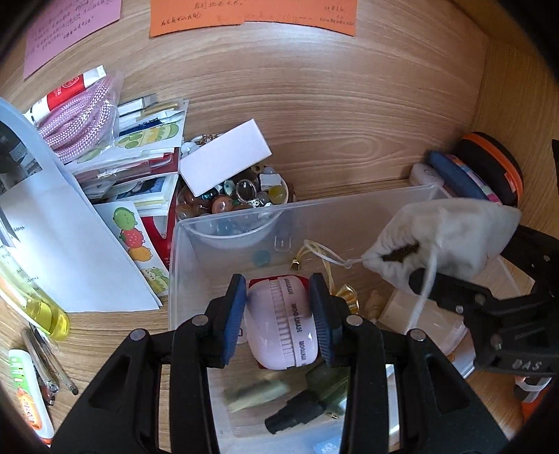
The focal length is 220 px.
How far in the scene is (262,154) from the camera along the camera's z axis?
0.162 metres

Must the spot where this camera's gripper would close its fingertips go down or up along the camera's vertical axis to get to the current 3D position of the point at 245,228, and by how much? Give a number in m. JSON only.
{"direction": "up", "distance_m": 0.033}

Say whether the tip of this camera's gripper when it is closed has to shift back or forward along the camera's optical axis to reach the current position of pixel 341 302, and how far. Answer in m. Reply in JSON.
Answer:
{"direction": "back", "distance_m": 0.040}

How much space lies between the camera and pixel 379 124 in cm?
24.8

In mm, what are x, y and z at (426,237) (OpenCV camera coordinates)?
(79, 6, 96)

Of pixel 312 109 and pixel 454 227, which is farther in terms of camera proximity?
pixel 312 109

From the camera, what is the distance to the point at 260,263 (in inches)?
8.10

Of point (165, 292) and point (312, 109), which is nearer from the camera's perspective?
point (165, 292)

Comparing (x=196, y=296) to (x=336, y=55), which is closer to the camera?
(x=196, y=296)

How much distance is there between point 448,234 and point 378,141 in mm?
228

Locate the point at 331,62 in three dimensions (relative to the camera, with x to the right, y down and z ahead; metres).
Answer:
(0.056, -0.177, 0.178)

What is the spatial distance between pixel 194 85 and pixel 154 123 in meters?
0.077

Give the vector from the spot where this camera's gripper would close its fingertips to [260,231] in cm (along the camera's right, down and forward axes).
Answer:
(-1.5, -3.0, 4.3)

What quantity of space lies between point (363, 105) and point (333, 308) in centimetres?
24.7

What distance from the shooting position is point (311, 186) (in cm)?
29.1

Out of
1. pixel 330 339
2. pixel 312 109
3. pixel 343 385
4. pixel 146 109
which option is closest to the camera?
pixel 330 339

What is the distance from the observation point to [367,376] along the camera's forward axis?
49 mm

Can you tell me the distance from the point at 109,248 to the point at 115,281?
4.1 cm

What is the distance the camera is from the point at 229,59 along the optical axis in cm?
15.5

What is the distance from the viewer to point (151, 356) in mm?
59

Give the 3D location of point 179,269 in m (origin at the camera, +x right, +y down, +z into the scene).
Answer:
(-0.061, 0.027, 0.120)

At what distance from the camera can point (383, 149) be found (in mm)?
280

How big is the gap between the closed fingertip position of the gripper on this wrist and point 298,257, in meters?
0.077

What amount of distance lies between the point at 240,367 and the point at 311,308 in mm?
85

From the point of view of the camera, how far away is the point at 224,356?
0.211ft

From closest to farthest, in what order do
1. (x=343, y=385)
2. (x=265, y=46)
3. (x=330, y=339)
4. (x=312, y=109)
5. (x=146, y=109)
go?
(x=330, y=339)
(x=343, y=385)
(x=146, y=109)
(x=265, y=46)
(x=312, y=109)

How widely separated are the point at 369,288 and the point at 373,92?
0.760 ft
